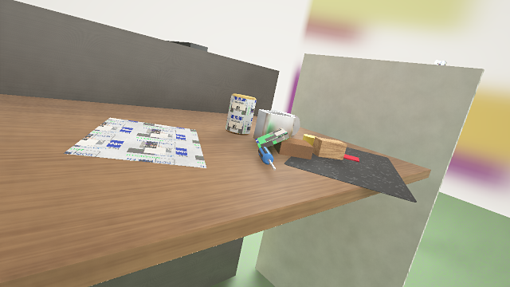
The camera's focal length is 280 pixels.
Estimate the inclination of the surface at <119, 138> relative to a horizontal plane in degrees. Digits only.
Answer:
0
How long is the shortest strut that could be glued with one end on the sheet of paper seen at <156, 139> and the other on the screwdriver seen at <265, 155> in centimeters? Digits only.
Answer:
12
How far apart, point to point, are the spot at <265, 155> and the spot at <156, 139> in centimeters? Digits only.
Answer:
23
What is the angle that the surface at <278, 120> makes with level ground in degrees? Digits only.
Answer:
90
